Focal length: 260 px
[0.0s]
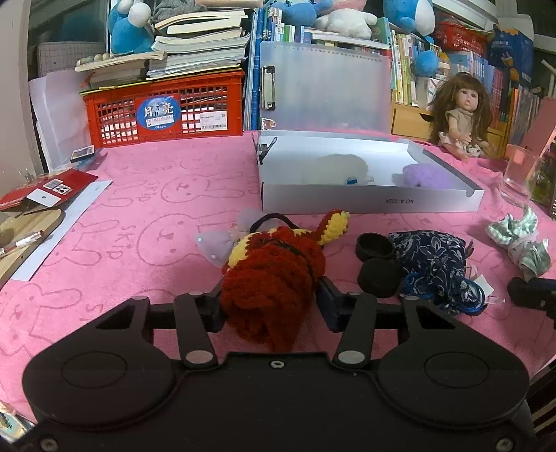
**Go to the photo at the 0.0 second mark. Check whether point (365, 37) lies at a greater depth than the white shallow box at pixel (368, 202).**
Yes.

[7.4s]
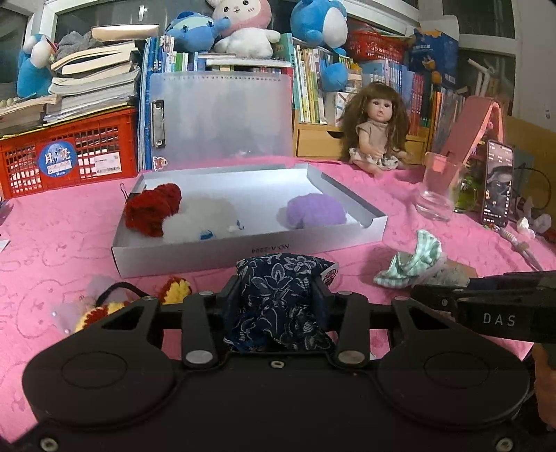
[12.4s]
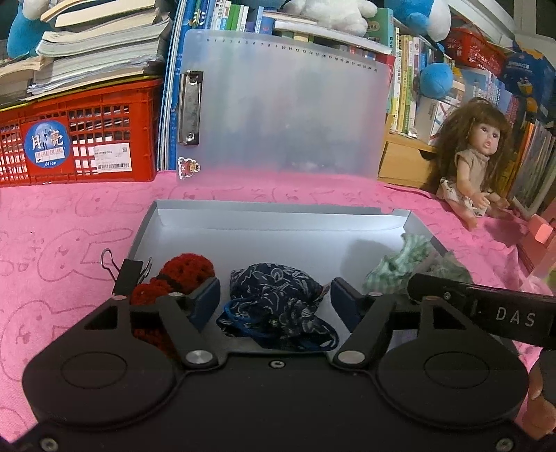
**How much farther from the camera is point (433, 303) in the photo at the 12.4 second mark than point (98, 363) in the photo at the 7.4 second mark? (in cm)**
3.5cm.

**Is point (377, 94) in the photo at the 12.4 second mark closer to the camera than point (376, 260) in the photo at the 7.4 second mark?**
No.

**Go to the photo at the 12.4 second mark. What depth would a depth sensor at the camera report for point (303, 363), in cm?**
6.0cm.

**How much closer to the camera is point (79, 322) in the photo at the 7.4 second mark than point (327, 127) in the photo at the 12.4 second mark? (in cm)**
24.7cm.

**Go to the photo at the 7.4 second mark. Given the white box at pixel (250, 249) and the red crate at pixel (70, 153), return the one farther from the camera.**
The red crate.

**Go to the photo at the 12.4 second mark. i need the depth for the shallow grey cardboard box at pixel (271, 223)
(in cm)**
26.8cm.

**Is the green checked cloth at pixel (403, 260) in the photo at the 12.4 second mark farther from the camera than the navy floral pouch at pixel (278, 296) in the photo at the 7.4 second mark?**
Yes.

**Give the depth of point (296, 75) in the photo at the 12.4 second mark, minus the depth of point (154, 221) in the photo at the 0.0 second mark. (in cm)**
8.2cm.

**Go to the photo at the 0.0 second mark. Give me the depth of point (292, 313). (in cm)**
12.2cm.

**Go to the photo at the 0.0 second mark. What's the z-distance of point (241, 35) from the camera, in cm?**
44.7cm.

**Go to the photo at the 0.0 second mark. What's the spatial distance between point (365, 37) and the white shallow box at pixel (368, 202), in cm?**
52.0cm.

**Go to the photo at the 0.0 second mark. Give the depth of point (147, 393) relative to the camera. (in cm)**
4.3cm.

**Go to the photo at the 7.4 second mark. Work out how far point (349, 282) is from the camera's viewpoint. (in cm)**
23.8cm.

